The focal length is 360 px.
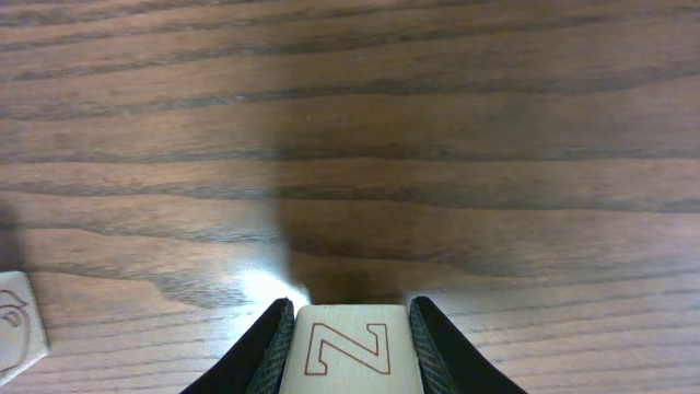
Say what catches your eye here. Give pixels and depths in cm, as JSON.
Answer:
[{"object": "pale wooden cube", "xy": [341, 350], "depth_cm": 8.1}]

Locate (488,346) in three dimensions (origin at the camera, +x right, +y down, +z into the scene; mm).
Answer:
(43, 46, 108)

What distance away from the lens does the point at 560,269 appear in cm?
10.2

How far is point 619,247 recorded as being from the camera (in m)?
0.100

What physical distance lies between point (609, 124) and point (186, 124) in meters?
0.116

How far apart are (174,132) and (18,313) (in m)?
0.079

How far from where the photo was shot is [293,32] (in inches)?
3.74

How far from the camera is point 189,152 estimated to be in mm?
103

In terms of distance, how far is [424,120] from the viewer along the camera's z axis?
0.097m

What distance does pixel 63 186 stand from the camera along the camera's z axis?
4.22 inches

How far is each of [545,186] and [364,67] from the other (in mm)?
60

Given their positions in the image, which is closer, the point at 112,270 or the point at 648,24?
the point at 648,24

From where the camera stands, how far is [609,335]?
4.13 inches

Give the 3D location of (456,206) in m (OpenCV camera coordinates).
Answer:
(0.031, 0.003, 0.101)

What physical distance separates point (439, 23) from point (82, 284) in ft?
0.436

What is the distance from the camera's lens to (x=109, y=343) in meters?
0.116
